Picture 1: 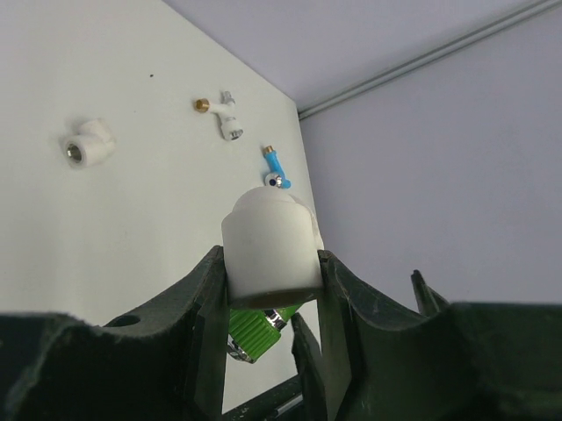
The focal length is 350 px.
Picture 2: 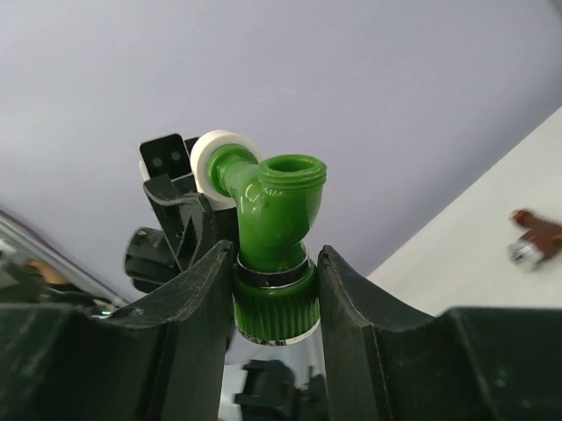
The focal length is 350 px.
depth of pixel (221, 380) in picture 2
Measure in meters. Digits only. 0.108
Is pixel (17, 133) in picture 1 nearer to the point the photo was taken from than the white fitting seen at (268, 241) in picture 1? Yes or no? no
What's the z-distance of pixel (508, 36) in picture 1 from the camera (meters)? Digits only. 0.798
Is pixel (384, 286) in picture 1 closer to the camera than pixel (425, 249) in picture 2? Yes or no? no
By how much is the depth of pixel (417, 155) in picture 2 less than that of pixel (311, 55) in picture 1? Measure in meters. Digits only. 0.148
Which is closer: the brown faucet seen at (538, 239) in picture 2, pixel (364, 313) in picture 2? pixel (364, 313) in picture 2
